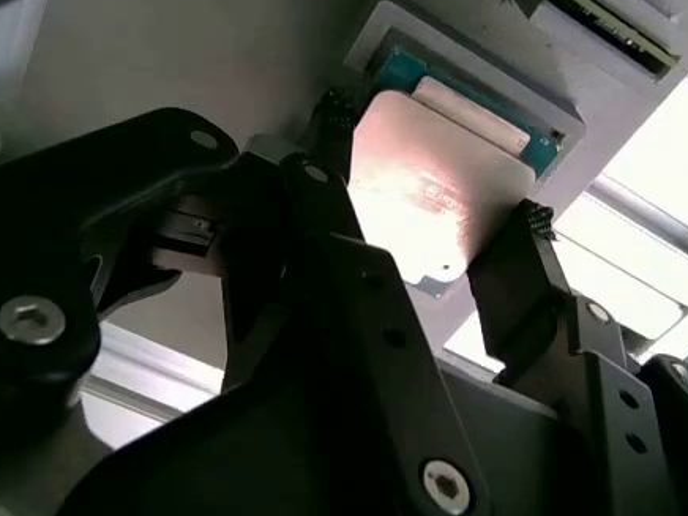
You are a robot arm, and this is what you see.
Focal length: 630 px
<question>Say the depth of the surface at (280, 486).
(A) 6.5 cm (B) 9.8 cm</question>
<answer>(A) 6.5 cm</answer>
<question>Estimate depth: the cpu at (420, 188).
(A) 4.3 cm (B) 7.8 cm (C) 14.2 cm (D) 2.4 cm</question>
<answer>(C) 14.2 cm</answer>
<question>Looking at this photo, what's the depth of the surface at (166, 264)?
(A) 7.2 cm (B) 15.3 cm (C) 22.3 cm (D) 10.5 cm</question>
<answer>(D) 10.5 cm</answer>
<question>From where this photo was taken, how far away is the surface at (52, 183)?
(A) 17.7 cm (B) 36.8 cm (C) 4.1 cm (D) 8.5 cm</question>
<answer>(D) 8.5 cm</answer>
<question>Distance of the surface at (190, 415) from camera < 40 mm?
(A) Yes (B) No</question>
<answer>(B) No</answer>
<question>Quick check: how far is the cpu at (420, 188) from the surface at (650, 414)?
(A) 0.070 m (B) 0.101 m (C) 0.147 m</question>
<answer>(A) 0.070 m</answer>
